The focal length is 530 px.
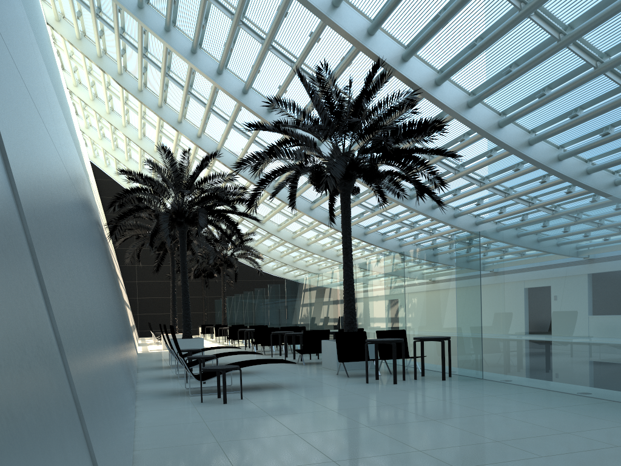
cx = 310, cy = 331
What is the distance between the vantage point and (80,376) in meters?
2.85

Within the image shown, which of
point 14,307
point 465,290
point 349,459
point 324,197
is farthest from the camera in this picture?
point 324,197

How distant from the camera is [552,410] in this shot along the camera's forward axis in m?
6.41

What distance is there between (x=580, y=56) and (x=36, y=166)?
10.3 meters

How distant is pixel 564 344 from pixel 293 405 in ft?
13.1

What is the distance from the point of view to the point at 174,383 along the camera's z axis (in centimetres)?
1038

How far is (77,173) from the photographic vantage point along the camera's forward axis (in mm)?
10197

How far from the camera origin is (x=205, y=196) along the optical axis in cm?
1609

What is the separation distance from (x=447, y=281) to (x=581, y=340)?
3462mm

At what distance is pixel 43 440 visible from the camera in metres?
1.74

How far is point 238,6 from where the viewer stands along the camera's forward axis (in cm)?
1324

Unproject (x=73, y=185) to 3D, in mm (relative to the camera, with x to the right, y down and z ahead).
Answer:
(-3369, -2077, 7522)

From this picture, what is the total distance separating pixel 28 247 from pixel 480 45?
1090cm

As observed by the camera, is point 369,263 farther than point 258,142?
No

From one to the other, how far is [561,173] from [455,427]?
10.5 metres

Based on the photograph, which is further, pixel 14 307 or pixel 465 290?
pixel 465 290

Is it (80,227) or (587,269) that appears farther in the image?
(587,269)

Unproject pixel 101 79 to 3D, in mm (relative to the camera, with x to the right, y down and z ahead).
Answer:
(-9237, -11120, 23375)

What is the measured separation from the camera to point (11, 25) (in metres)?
4.65

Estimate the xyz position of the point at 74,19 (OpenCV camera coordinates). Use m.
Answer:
(-8.76, -11.58, 19.61)

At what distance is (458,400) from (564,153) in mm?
9060

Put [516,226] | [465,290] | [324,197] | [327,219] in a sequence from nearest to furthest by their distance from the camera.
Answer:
[516,226] → [465,290] → [324,197] → [327,219]

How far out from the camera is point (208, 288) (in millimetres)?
40076
